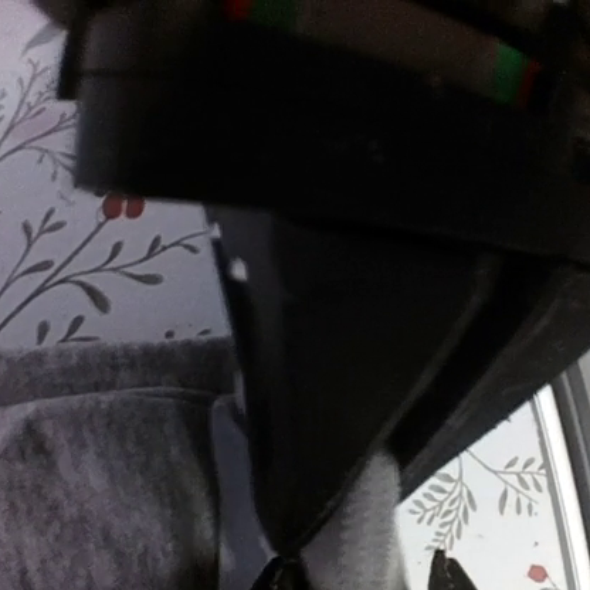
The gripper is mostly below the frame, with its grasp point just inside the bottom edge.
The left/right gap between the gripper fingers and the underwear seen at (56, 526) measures 0.058 meters to the left.
